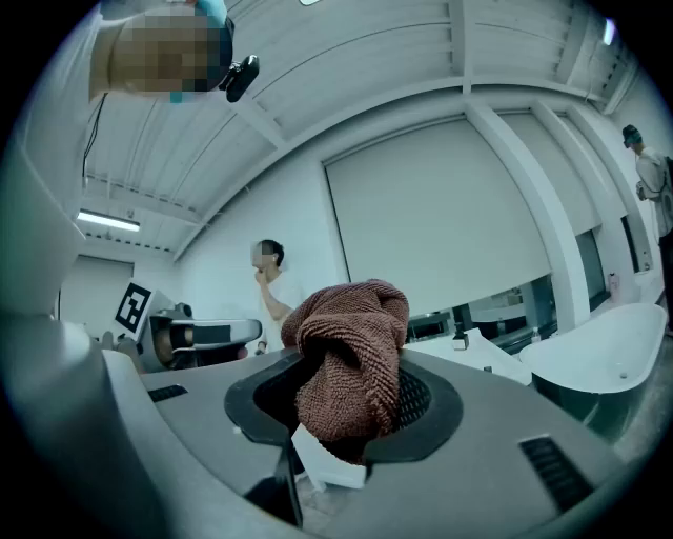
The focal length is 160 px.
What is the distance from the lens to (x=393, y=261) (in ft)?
3.61

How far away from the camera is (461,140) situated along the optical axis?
3.173ft

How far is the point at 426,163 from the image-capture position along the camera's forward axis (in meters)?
1.08

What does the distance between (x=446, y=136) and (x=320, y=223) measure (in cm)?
138.4

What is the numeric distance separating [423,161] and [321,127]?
3.109 ft

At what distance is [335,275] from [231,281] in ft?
4.19

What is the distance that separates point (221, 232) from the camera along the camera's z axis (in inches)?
71.86

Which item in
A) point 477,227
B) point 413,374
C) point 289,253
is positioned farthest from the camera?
point 289,253

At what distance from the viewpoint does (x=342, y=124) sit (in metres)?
1.26

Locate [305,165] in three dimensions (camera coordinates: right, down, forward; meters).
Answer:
(-0.351, -0.978, 1.364)

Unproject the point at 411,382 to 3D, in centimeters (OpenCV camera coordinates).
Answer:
(3.3, 5.5, 6.3)

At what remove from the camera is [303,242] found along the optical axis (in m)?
1.23

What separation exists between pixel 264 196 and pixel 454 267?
1.86 metres

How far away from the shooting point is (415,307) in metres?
0.99

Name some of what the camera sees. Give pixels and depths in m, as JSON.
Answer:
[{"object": "cloth", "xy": [352, 353], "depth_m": 0.071}]

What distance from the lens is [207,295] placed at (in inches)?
70.35

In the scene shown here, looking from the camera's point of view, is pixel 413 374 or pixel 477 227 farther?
pixel 477 227
